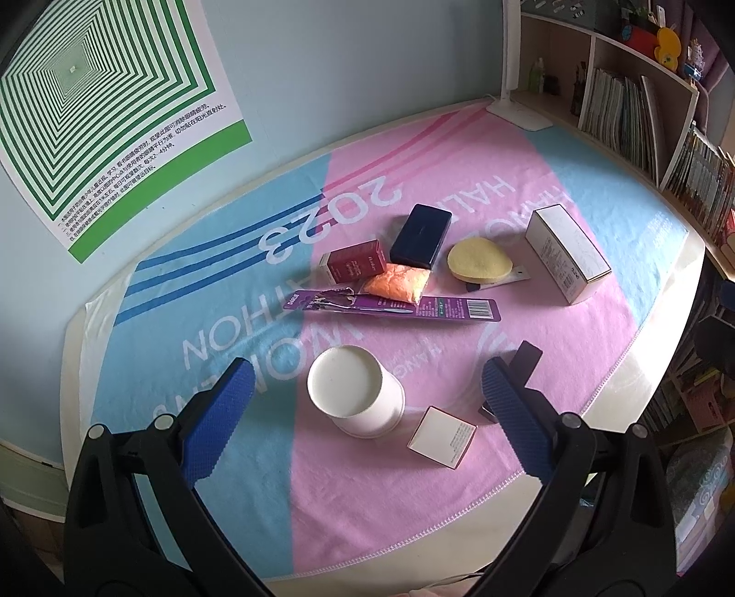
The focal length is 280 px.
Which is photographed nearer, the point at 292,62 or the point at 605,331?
the point at 605,331

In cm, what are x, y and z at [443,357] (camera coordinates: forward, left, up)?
(26.3, -7.2, -6.8)

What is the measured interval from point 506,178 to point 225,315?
0.460m

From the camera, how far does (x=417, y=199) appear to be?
0.391 m

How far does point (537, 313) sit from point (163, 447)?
32.1 centimetres

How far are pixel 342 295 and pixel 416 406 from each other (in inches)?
5.52

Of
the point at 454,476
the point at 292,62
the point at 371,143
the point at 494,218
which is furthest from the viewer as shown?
the point at 371,143

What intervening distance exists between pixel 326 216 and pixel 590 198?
1.427ft

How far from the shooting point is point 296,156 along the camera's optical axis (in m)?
0.527

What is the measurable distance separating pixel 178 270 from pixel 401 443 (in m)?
0.422

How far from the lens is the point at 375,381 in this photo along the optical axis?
17.7cm

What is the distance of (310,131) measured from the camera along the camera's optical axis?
0.502 meters

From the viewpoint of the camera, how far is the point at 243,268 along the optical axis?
37.1 cm

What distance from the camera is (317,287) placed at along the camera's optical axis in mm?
332

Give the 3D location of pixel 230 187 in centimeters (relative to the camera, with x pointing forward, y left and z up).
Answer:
(49.9, 27.9, 20.1)

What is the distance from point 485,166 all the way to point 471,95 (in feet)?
1.198

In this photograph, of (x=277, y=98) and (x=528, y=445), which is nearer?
(x=528, y=445)

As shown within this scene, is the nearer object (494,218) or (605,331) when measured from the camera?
(605,331)

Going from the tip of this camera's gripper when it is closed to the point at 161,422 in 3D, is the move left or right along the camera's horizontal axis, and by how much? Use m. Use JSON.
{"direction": "left", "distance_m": 0.064}

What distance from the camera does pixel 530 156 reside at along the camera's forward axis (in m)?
0.423

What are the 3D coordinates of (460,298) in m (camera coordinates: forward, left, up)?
(0.294, -0.099, -0.012)

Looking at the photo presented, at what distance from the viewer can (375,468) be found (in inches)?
8.49

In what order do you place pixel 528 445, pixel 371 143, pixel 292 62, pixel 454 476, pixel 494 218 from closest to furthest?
pixel 528 445, pixel 454 476, pixel 494 218, pixel 292 62, pixel 371 143

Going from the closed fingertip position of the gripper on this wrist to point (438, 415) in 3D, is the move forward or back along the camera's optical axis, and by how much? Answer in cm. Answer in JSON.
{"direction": "forward", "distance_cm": 6.8}

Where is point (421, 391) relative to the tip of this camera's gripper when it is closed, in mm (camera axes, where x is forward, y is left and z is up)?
(119, -49, -62)

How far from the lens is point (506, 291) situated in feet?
0.949

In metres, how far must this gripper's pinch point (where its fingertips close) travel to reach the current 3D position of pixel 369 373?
0.056
